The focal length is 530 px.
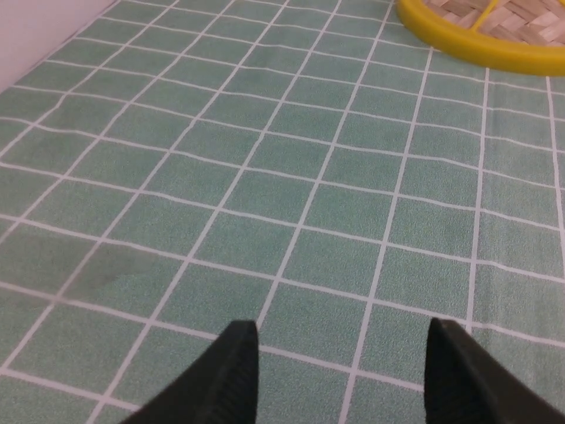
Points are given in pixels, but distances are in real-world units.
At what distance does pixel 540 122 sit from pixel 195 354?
305 mm

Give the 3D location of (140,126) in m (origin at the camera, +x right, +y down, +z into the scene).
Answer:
(-0.099, -0.060, 0.383)

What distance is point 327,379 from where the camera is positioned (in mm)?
242

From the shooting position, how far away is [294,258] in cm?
29.4

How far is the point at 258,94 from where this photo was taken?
1.358 feet

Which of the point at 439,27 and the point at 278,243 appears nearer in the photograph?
the point at 278,243

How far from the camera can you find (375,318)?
26.5cm

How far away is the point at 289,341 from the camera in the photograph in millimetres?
257

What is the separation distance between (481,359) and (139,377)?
186mm

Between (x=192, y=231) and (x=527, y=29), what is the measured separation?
0.344 meters

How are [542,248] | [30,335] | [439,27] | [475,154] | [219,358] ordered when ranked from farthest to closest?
[439,27] → [475,154] → [542,248] → [30,335] → [219,358]

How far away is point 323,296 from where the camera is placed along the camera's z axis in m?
0.276

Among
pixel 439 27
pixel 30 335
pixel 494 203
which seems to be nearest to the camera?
pixel 30 335

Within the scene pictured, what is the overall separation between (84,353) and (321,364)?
10.9cm

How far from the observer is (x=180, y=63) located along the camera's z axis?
447 mm

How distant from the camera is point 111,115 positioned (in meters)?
0.392

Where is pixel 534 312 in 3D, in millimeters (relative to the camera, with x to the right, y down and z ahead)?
(131, 53, 268)

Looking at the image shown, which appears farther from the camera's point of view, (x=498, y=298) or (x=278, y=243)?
(x=278, y=243)

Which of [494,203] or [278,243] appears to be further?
[494,203]

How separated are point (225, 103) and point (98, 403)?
23.9 centimetres

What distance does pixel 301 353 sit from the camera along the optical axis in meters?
0.252

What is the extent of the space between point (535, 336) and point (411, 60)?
27.7 centimetres

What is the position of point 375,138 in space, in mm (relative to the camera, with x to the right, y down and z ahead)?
(66, -53, 375)
